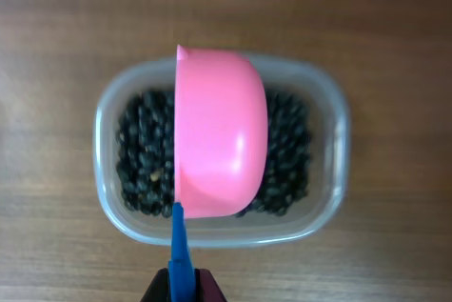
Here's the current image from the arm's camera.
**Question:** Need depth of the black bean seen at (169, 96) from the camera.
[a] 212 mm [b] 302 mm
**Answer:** [a] 212 mm

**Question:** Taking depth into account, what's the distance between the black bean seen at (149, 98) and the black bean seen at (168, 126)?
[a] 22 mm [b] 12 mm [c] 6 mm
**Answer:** [a] 22 mm

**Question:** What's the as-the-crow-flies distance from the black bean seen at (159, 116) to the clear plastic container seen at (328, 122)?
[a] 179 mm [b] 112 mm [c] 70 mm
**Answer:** [b] 112 mm

